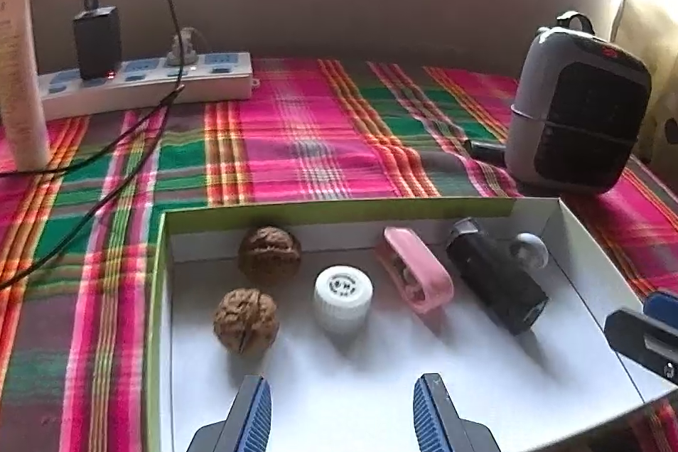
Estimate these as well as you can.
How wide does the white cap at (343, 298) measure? 0.027 meters
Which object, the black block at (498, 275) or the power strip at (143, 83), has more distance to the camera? the power strip
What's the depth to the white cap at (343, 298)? 0.199 meters
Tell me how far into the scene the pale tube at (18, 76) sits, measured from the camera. 0.224 meters
